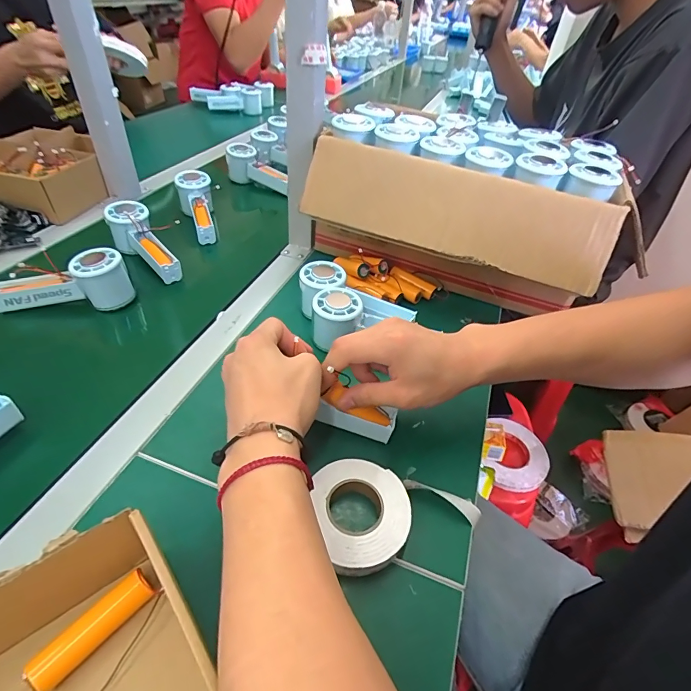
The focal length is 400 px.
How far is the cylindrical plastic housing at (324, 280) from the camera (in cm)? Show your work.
Edges: (310, 262), (310, 319)
Real size ≈ 7.3 cm
Size in pixels = 319 − 262 = 57 px
Distance from the camera = focal length × real size ÷ size in pixels = 400 × 7.3 ÷ 57 = 51.2 cm
